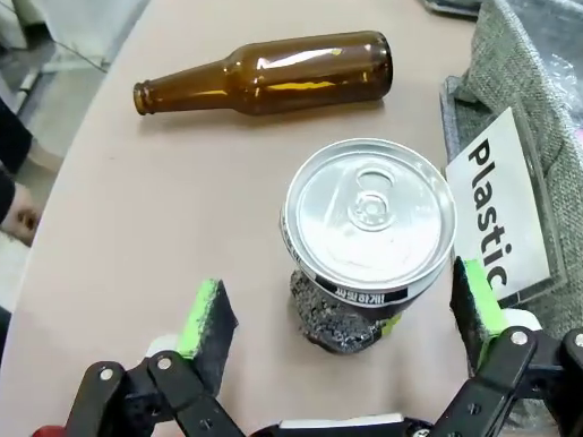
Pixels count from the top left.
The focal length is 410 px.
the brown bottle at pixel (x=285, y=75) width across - 5.3cm
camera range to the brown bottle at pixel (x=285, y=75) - 28.0cm
